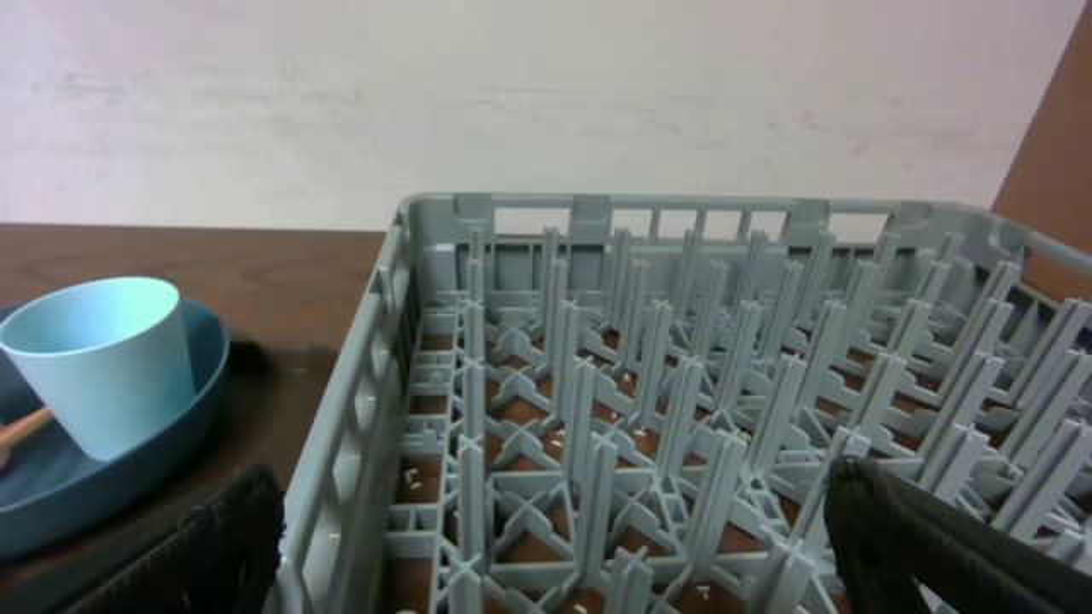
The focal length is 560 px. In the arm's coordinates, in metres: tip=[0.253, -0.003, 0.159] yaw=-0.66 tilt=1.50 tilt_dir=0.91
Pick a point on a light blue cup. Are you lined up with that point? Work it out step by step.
Light blue cup: pixel (115, 401)
Where the gripper would land if lowered vertically: below the image
Gap right in the image ≈ -0.213 m
Gap up in the image ≈ 0.151 m
Image right, in the arm's axes = (cos(yaw), sin(yaw)) = (cos(-0.66), sin(-0.66)) = (0.790, -0.613)
Image up, in the arm's axes = (-sin(yaw), cos(yaw)) = (0.613, 0.790)
Move = gap right × image right + gap up × image up = -0.213 × (0.790, -0.613) + 0.151 × (0.613, 0.790) = (-0.076, 0.250) m
Target = tip + move = (0.253, -0.003) + (-0.076, 0.250) = (0.177, 0.247) m
Length of the move = √((-0.076)² + 0.250²) = 0.261 m
Lined up (within 0.02 m)? 0.261 ≥ 0.02, so no
